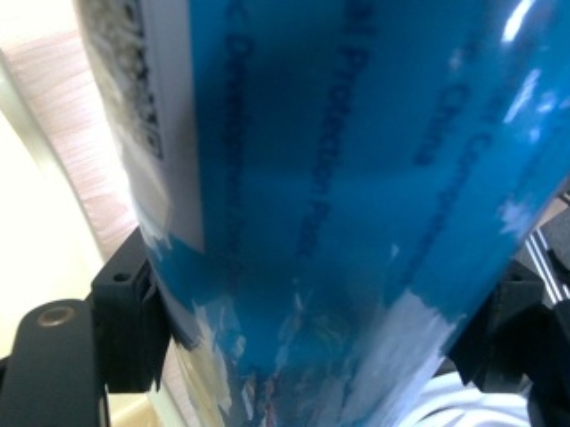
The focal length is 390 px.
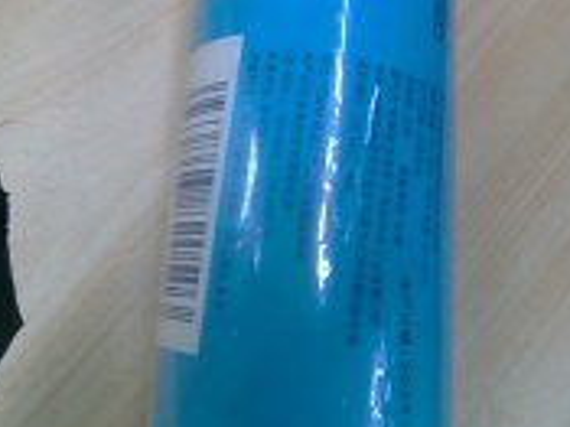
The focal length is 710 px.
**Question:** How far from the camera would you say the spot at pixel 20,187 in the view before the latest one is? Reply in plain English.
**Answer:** Roughly 31.1 centimetres from the viewpoint.

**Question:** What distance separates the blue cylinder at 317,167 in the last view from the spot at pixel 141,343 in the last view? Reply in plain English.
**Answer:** ~6.7 centimetres

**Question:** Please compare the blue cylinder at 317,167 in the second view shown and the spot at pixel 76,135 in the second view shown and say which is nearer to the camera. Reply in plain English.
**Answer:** It's the blue cylinder at 317,167 in the second view shown.

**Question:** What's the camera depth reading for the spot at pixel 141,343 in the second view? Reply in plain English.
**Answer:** 16.7 centimetres, roughly.

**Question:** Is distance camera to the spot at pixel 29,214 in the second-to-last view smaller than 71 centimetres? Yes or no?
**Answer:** yes

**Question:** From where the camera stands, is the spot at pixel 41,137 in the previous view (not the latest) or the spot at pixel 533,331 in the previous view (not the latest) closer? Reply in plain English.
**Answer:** It looks like the spot at pixel 533,331 in the previous view (not the latest) is nearer.

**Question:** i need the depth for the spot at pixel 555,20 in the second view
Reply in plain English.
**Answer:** The spot at pixel 555,20 in the second view sits about 21.3 centimetres away.

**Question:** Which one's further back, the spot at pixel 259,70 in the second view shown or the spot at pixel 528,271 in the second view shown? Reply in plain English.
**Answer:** That would be the spot at pixel 528,271 in the second view shown.

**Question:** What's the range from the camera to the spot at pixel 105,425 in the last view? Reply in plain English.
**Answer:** I'd estimate 16.2 centimetres.

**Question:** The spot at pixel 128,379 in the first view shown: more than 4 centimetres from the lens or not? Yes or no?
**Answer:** yes

